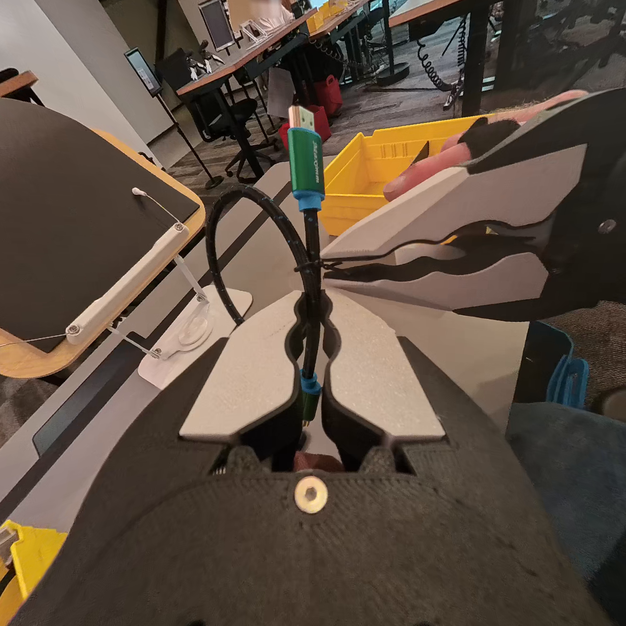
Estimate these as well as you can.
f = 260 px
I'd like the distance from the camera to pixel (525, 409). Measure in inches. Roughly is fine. 12
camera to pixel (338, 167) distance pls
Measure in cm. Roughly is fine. 52
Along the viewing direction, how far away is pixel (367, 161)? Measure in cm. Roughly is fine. 57
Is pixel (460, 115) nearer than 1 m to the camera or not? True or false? False
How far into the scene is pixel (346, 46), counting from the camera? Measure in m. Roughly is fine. 3.29
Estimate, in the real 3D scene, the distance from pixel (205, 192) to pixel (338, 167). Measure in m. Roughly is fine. 3.09
